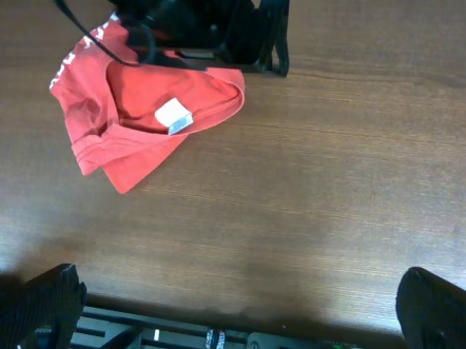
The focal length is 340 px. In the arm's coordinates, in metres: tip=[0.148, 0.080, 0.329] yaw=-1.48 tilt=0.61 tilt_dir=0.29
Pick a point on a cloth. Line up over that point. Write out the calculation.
Cloth: at (111, 95)
Going straight down, the gripper lands at: (275, 231)
Error right in the image ≈ -0.203 m
Error up in the image ≈ 0.166 m
Image right, in the arm's axes = (cos(yaw), sin(yaw)) = (cos(-1.48), sin(-1.48)) = (0.091, -0.996)
Image up, in the arm's axes = (-sin(yaw), cos(yaw)) = (0.996, 0.091)
Move = error right × image right + error up × image up = -0.203 × (0.091, -0.996) + 0.166 × (0.996, 0.091) = (0.147, 0.217) m
Target = tip + move = (0.148, 0.080) + (0.147, 0.217) = (0.295, 0.297) m
Distance to move = √(0.147² + 0.217²) = 0.262 m
Lined up to begin with (within 0.02 m)? 0.262 ≥ 0.02, so no
